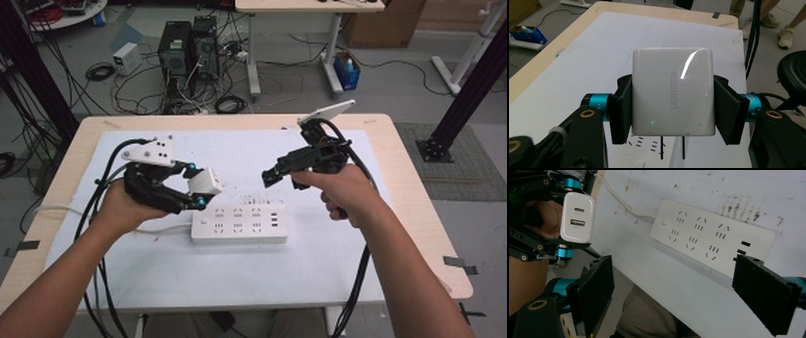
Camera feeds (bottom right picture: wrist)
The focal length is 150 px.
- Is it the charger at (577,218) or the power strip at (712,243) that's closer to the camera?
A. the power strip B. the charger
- B. the charger
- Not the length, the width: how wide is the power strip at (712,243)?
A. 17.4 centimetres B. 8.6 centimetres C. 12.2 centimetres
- B. 8.6 centimetres
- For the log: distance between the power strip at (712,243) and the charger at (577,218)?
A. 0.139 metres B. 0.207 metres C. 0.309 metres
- B. 0.207 metres
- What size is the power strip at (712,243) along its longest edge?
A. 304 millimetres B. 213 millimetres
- B. 213 millimetres
